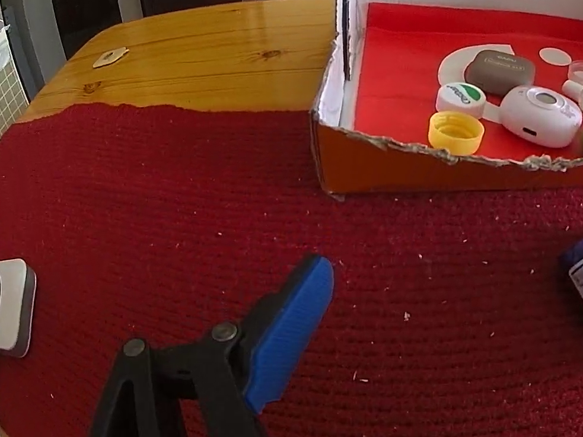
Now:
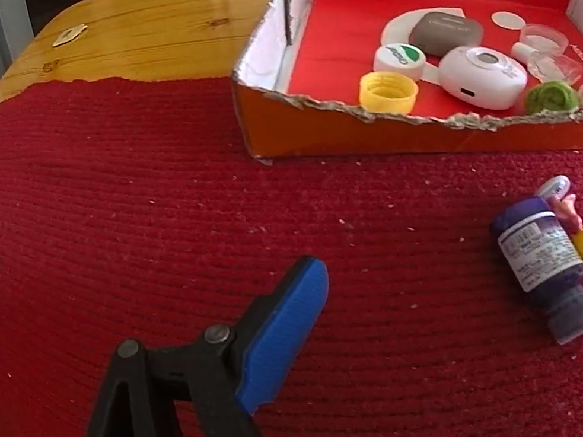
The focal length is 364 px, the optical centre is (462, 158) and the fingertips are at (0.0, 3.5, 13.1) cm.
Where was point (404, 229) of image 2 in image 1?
[478, 262]
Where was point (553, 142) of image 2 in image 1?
out of view
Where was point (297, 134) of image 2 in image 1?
[375, 173]
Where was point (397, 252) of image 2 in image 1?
[473, 284]
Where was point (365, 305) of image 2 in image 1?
[446, 335]
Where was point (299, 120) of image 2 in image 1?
[380, 160]
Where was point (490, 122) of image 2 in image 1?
[561, 163]
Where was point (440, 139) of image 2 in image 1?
[511, 178]
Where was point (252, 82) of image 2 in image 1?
[326, 122]
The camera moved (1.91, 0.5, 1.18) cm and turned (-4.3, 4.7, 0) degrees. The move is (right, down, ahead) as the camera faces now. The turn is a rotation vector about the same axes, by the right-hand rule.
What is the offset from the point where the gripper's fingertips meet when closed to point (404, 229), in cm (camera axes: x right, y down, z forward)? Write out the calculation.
Match in image 1: (478, 262)
Lens distortion: small
Without the rotation = (478, 262) rotated by (4.3, -4.7, 0) degrees = (448, 233)
Parallax in x = 448 - 404 = 44 px
Pixels from centre = 448 - 462 = -14 px
Depth = (focal length * move right - pixels from centre * move ahead) / parallax = (364 * 1.91 - (-14) * 1.18) / 44 = (695.24 - (-16.52)) / 44 = 711.76 / 44 = 16.2 cm
Right of the camera = (x - centre x) * depth / focal length = (404 - 462) * 16.2 / 364 = -2.6 cm
Down from the camera = (y - centre y) * depth / focal length = (229 - 158) * 16.2 / 364 = 3.2 cm
Offset = (right, down, depth) - fingertips = (-2.6, 3.2, 16.2) - (0.0, 3.5, 13.1) = (-2.6, -0.3, 3.1) cm
Would closing now pinch that exact spot? no
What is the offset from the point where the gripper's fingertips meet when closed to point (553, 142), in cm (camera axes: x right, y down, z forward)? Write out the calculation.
Match in image 1: out of view, so can't triangulate
Depth ~ 19.6 cm
Right of the camera = (x - centre x) * depth / focal length = (553 - 462) * 19.6 / 364 = 4.9 cm
Down from the camera = (y - centre y) * depth / focal length = (142 - 158) * 19.6 / 364 = -0.9 cm
Offset = (right, down, depth) - fingertips = (4.9, -0.9, 19.6) - (0.0, 3.5, 13.1) = (4.9, -4.4, 6.5) cm
Would closing now pinch that exact spot? no
